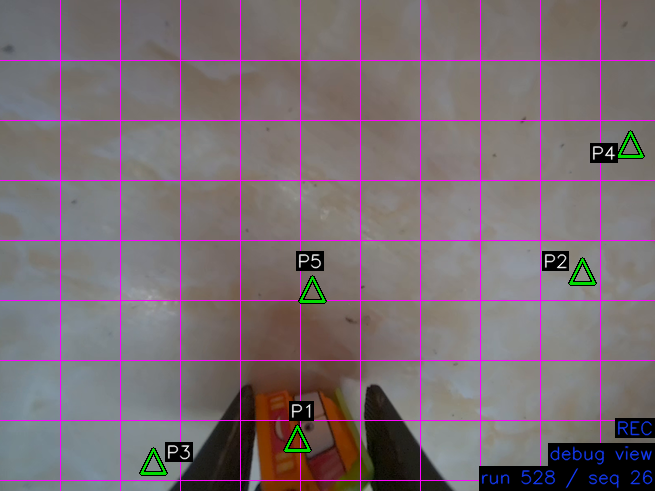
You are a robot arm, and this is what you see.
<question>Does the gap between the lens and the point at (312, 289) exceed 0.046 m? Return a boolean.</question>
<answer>true</answer>
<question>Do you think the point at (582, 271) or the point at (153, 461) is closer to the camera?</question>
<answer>the point at (153, 461)</answer>
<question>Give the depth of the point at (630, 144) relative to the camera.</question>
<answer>0.107 m</answer>
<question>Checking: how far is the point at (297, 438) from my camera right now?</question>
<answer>0.078 m</answer>
